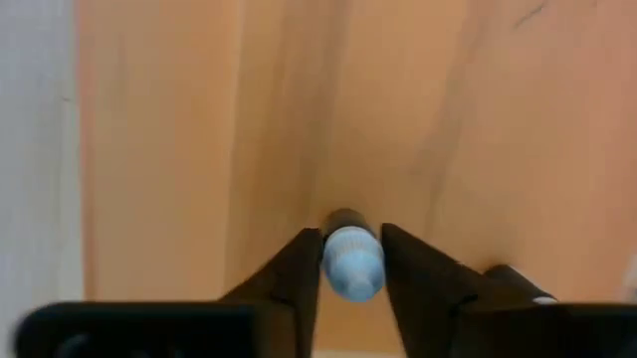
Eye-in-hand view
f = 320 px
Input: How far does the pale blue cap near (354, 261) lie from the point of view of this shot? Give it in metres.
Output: 0.085 m
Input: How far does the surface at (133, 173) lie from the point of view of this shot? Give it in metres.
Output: 0.112 m
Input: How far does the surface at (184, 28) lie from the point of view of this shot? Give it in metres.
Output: 0.103 m
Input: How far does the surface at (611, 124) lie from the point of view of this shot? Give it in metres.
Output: 0.116 m
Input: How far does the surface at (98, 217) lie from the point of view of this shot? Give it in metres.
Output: 0.115 m
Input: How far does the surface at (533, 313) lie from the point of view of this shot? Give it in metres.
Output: 0.041 m
